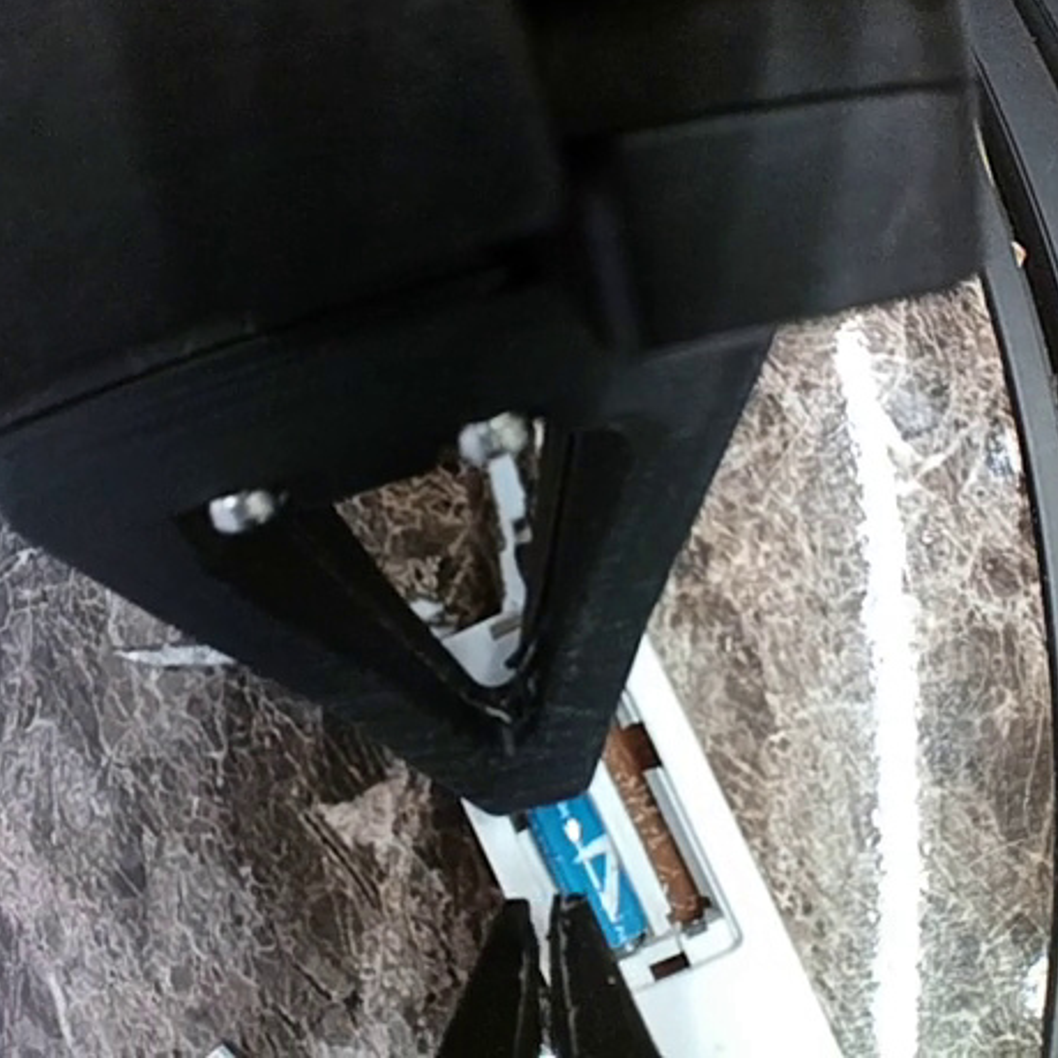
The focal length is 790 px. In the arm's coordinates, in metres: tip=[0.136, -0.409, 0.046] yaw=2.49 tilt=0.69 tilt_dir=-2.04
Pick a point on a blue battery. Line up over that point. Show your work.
Blue battery: pixel (584, 865)
Where the gripper would land: (574, 875)
Error right in the image ≈ 0.003 m
Error up in the image ≈ 0.006 m
Image right, in the arm's axes = (cos(yaw), sin(yaw)) = (cos(2.49), sin(2.49)) = (-0.795, 0.606)
Image up, in the arm's axes = (-sin(yaw), cos(yaw)) = (-0.606, -0.795)
Move = error right * image right + error up * image up = 0.003 * (-0.795, 0.606) + 0.006 * (-0.606, -0.795) = (-0.006, -0.003) m
New position = tip + move = (0.136, -0.409) + (-0.006, -0.003) = (0.130, -0.412) m
Distance to move = sqrt((-0.006)^2 + (-0.003)^2) = 0.007 m
Lined up before moving (within 0.02 m)? 0.007 < 0.02, so yes
